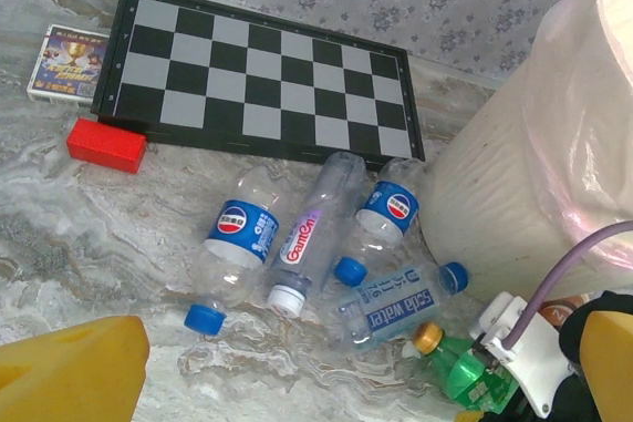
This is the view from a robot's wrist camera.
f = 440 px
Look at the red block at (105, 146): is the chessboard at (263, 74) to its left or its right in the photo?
Right
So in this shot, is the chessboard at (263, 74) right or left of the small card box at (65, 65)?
Right
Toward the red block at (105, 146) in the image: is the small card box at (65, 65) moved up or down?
Down
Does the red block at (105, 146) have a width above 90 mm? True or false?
False
